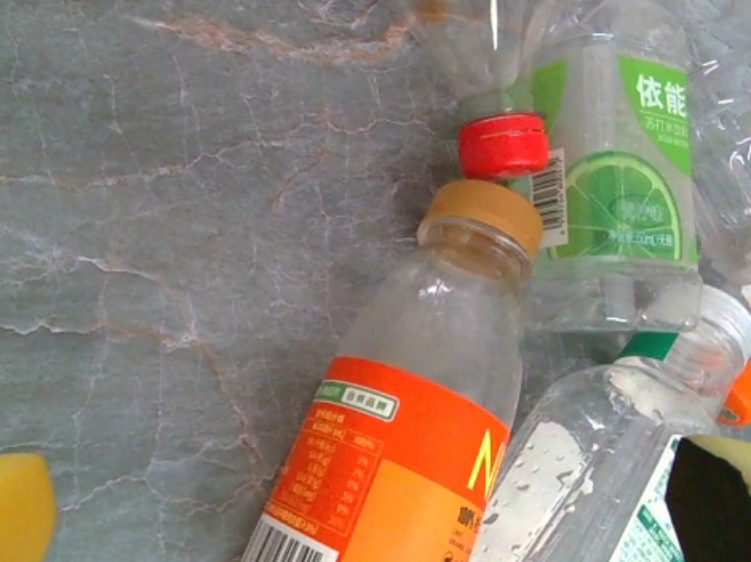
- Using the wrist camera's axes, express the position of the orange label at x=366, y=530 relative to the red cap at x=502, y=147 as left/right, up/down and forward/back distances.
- left by 4.6 centimeters, down by 10.0 centimeters, back by 5.6 centimeters
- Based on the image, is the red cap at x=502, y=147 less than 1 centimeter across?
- no
